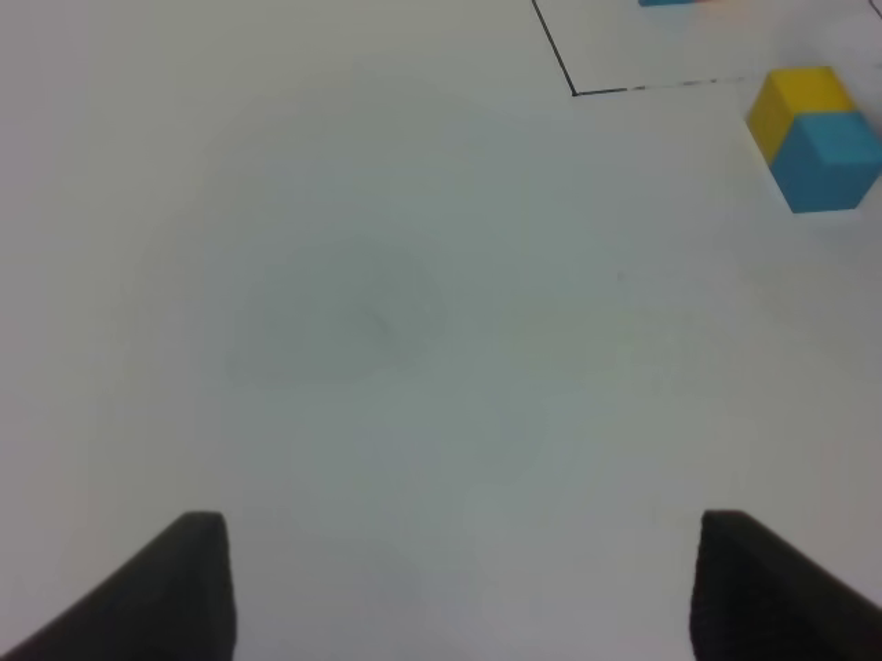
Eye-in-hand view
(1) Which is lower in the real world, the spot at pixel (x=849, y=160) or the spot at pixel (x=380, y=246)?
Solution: The spot at pixel (x=380, y=246).
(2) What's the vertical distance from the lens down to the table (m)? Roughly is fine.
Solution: Approximately 0.34 m.
